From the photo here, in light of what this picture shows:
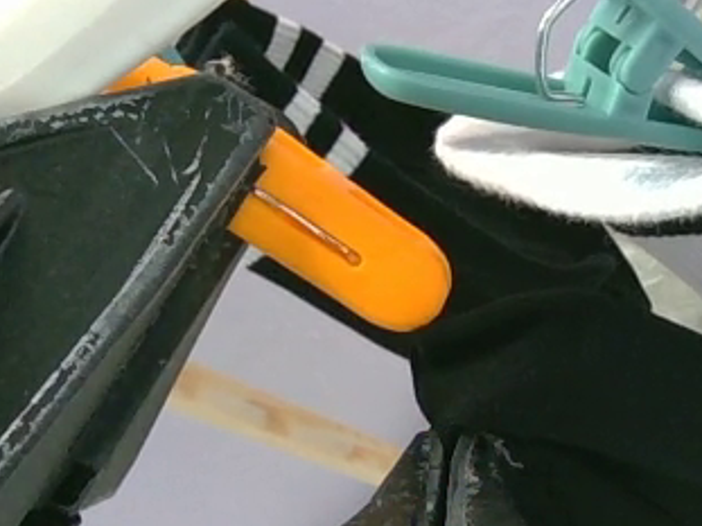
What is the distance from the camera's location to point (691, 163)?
4.88 inches

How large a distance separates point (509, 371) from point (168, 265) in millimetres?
57

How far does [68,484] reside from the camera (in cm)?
13.0

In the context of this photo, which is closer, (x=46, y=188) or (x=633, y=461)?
(x=46, y=188)

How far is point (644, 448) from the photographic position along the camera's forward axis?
0.145 metres

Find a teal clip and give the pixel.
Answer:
(567, 48)

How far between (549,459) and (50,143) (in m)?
0.090

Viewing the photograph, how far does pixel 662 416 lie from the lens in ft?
0.479

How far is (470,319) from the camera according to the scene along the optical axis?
0.482 ft

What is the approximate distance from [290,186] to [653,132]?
0.054m

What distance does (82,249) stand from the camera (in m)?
0.121

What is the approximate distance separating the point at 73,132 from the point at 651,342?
95 mm

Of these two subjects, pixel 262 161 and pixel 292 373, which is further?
pixel 292 373

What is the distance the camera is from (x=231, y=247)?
0.135 meters

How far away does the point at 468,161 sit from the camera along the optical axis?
5.48 inches

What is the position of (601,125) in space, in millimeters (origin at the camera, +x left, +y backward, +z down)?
(-36, -128, -20)

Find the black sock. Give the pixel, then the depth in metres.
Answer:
(689, 421), 0.146 metres

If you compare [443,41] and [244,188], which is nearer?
[244,188]

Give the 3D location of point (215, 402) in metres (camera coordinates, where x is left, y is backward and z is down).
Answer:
(0.067, -0.457, 0.071)
